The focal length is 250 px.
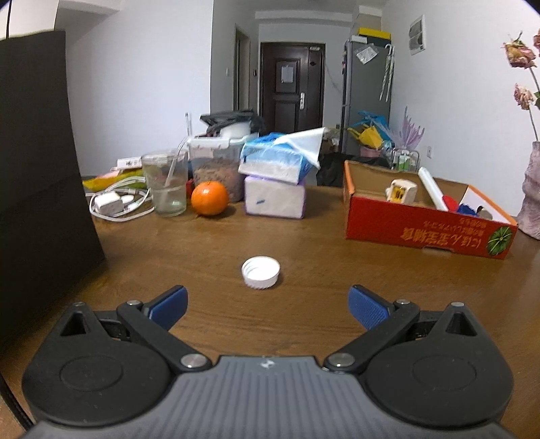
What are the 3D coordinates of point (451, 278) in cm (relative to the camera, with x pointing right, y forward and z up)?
(25.1, 27.7, -7.3)

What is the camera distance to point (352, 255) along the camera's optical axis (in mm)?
334

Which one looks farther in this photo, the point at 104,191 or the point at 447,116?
the point at 447,116

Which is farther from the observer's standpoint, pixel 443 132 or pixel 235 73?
pixel 235 73

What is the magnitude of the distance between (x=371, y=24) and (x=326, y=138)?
2.18m

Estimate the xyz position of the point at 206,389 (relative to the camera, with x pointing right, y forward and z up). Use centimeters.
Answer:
(-1.4, 4.8, -3.7)

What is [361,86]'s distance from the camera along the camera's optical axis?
8.041 ft

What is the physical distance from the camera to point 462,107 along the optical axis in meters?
1.06

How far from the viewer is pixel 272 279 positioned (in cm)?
26.9

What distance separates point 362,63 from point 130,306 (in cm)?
312.4

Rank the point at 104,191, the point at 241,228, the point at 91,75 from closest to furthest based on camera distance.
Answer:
the point at 241,228 < the point at 104,191 < the point at 91,75

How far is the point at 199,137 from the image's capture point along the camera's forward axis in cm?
46.4

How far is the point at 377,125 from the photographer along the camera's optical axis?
227.7 centimetres

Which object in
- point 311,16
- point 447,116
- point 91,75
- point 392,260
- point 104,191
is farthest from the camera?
point 311,16

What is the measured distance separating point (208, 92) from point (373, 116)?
5.717ft

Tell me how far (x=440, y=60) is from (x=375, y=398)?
206.2 cm

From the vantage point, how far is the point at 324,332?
0.22 metres

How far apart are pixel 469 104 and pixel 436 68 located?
0.57 metres

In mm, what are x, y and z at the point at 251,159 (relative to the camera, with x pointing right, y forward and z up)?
(-29, 400, 106)

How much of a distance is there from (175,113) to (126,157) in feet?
3.03

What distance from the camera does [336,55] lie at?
3.67 metres

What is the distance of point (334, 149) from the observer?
3714mm

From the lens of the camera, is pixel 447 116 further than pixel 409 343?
Yes
